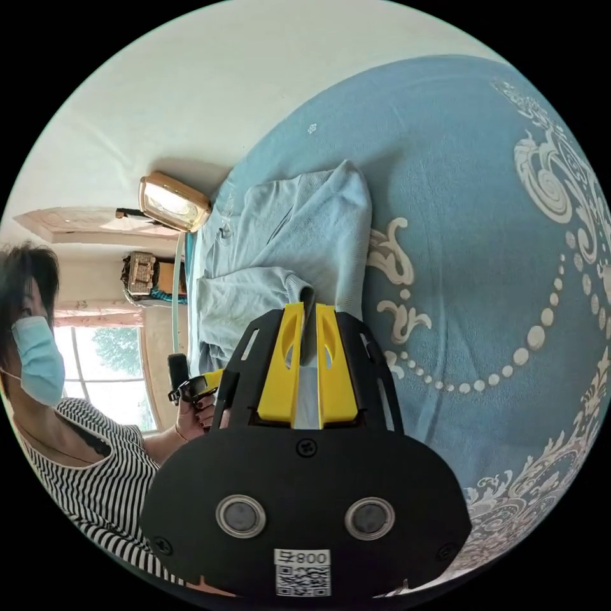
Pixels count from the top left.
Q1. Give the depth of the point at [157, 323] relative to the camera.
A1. ~231.8 cm.

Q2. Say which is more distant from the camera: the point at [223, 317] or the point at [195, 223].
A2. The point at [195, 223].

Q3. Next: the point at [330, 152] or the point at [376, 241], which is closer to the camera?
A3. The point at [376, 241].

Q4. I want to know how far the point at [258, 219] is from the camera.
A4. ~33.9 cm.

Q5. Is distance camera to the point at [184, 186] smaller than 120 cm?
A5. Yes.

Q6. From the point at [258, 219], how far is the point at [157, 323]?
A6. ~311.6 cm.

